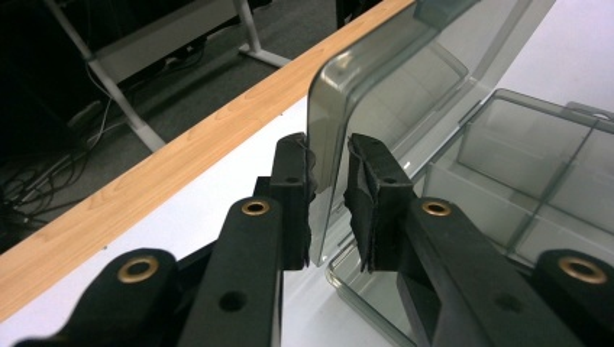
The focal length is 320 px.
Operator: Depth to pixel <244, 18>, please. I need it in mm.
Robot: 1630 mm.
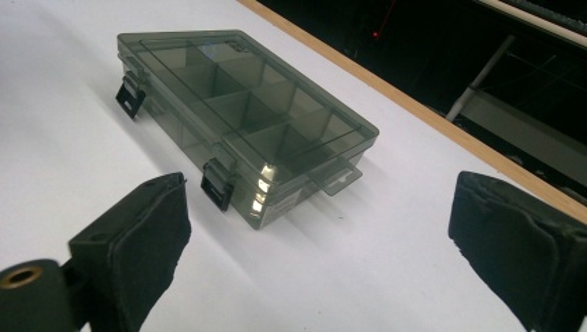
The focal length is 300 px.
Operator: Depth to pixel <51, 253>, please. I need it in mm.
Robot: 163 mm.
